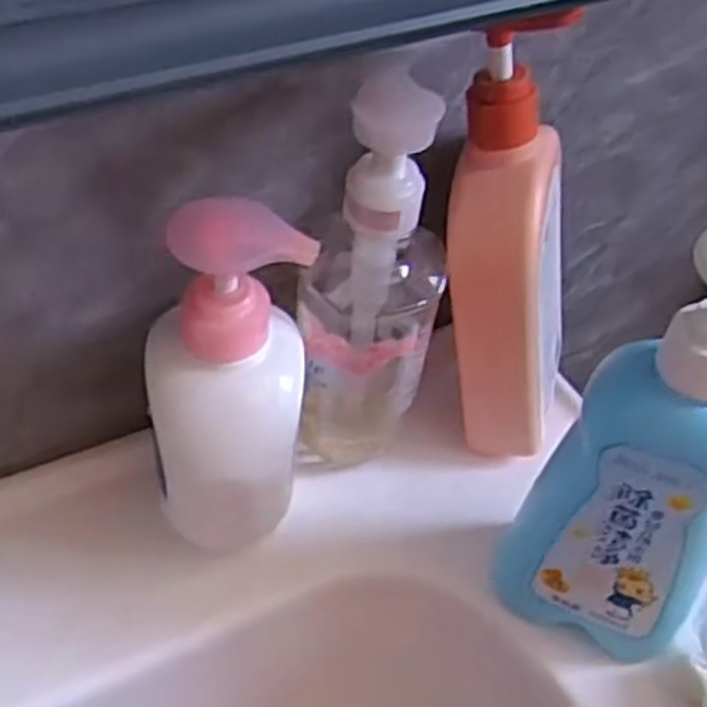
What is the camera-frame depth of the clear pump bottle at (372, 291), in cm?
40.8
